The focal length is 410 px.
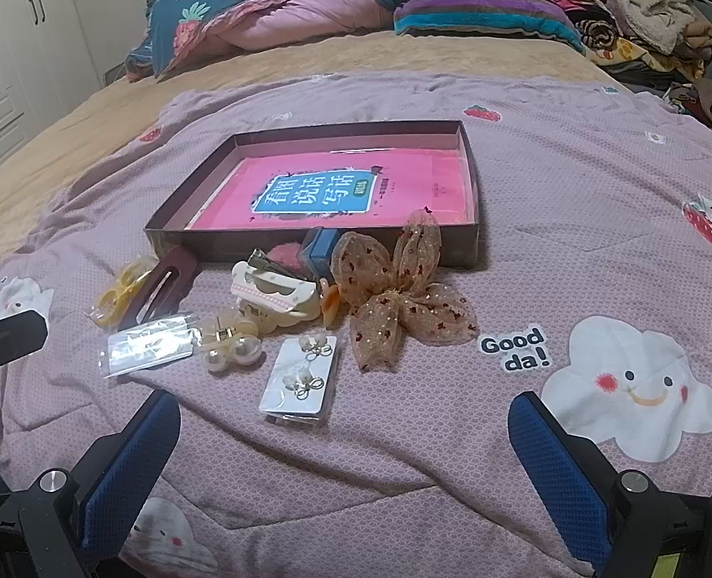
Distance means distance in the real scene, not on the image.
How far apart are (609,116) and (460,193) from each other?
378mm

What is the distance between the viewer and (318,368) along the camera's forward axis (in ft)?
0.830

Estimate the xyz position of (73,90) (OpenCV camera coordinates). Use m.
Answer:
(-1.960, -1.383, 2.048)

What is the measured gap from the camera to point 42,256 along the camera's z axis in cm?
41.7

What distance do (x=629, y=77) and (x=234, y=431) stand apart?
187.3 centimetres

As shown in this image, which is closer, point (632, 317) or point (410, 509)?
point (410, 509)

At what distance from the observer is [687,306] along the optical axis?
0.815ft

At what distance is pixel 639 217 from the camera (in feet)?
1.085

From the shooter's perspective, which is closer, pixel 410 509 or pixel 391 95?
pixel 410 509

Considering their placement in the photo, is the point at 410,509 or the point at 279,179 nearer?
the point at 410,509

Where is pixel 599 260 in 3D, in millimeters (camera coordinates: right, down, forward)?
(205, -23, 295)

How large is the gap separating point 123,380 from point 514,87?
742mm

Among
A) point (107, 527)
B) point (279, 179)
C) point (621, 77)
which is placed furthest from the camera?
point (621, 77)

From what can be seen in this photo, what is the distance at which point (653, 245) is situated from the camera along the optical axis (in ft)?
0.990

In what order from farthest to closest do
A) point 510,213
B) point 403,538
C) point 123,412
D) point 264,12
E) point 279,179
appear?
point 264,12 > point 279,179 > point 510,213 > point 123,412 > point 403,538

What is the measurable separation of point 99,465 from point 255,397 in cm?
18.1

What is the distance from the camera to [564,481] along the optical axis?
78mm

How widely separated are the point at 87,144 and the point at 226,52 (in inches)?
28.21

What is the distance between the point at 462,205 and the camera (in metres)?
0.372

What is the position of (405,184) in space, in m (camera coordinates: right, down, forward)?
(0.052, -0.109, 0.412)

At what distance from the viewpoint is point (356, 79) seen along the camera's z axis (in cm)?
70.0

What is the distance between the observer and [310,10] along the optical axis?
1170mm

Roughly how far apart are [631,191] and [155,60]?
1567 mm
